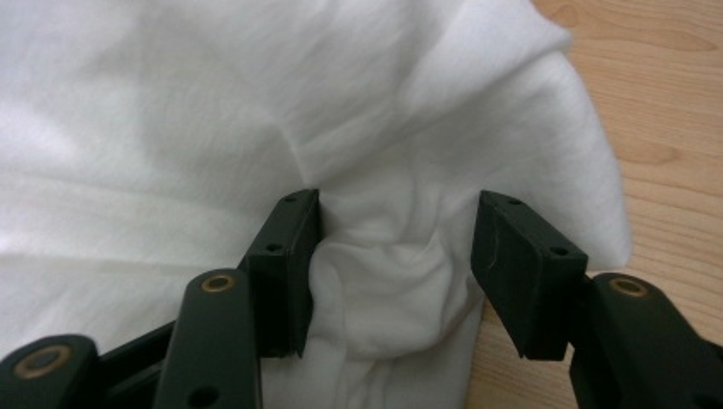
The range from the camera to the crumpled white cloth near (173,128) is 11.8 cm.
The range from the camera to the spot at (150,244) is 10.6 cm.
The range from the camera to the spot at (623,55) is 15.0 cm.
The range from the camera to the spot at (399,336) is 8.7 cm.
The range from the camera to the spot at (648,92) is 14.2 cm.
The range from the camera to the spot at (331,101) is 10.8 cm.
